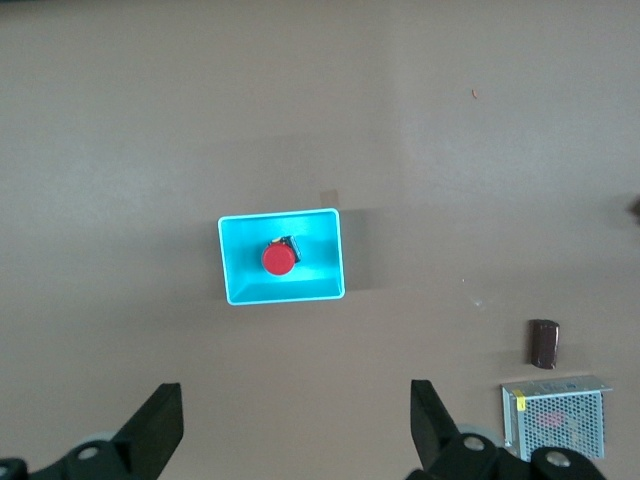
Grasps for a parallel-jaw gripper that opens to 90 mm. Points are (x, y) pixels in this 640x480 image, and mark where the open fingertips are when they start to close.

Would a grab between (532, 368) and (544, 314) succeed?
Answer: Yes

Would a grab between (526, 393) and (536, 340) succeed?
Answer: No

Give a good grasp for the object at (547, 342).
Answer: [[518, 342], [564, 343]]

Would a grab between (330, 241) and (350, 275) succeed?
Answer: No

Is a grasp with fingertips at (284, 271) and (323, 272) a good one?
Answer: No

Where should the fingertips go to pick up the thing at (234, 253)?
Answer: [[291, 276], [293, 309]]

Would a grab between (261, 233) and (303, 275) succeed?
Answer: Yes

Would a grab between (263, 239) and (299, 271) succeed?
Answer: Yes

